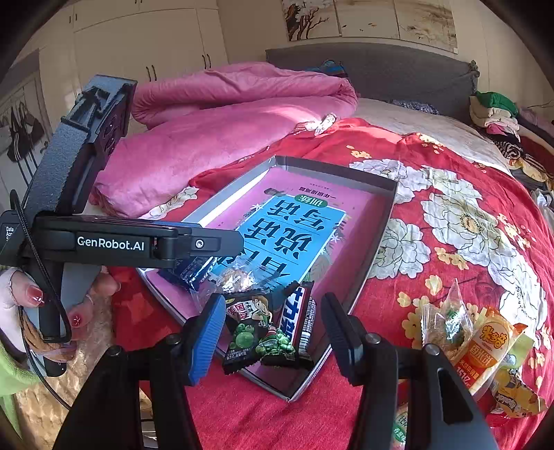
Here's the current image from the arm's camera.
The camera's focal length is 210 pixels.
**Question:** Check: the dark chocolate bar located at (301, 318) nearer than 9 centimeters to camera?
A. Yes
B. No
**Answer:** B

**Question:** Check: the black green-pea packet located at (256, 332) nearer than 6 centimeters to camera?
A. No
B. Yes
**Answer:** A

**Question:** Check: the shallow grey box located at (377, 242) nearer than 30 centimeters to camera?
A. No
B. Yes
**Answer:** B

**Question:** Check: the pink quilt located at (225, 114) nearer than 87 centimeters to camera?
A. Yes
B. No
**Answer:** A

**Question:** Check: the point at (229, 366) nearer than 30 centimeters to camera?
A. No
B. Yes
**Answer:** B

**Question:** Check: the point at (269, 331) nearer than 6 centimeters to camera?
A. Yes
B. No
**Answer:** B

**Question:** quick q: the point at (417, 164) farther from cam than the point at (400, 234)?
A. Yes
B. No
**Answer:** A

